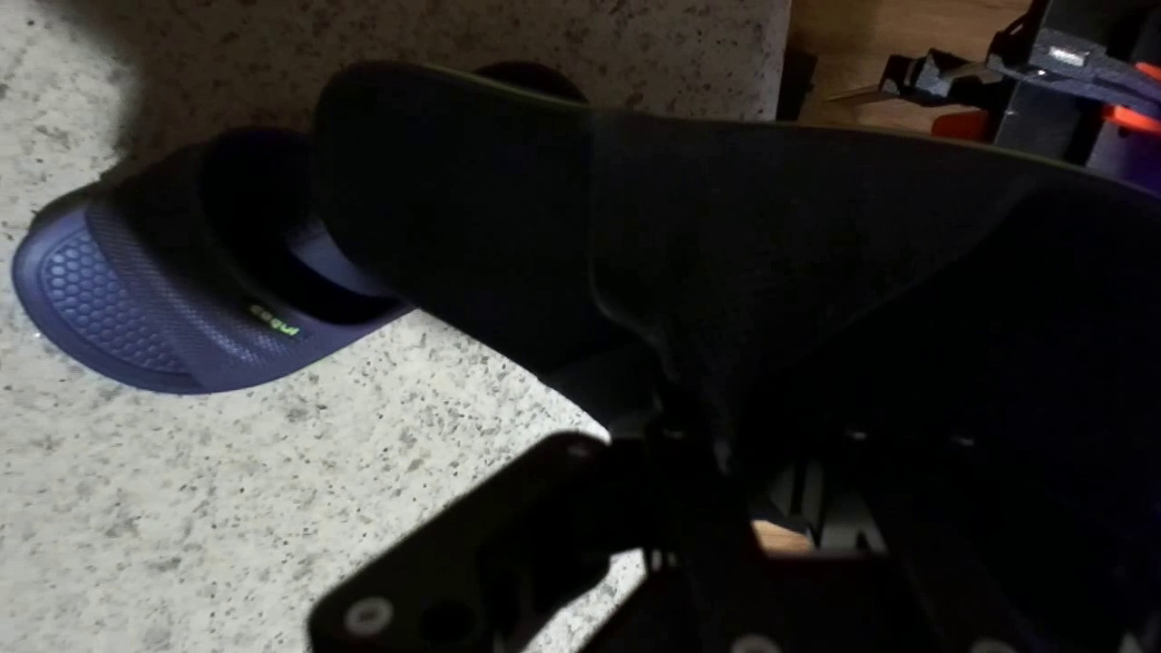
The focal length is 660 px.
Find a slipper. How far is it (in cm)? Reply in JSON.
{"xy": [187, 282], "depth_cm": 27.3}
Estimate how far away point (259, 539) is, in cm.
37.3
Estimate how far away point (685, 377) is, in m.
0.15
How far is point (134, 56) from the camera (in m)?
0.32
